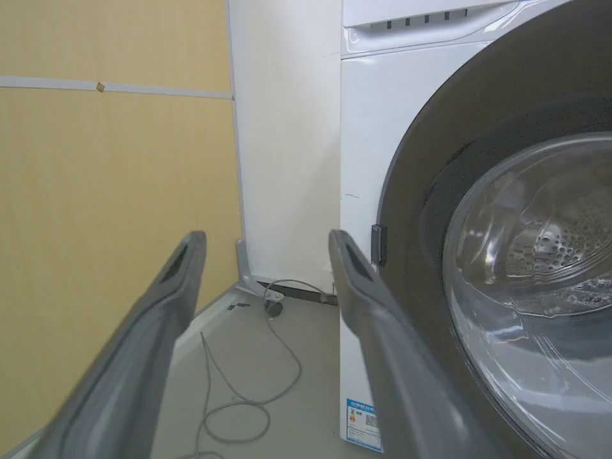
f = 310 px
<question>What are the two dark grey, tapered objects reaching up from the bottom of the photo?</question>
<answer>They are the fingers of the gripper.</answer>
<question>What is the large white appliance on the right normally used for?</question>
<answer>Washing clothes</answer>
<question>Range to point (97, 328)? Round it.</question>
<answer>71 cm</answer>
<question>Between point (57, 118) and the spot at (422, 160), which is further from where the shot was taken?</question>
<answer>Point (57, 118)</answer>
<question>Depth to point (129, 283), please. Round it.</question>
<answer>78 cm</answer>
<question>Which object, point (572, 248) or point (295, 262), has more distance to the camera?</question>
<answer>Point (295, 262)</answer>
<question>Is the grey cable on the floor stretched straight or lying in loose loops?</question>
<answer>Lying in loose loops</answer>
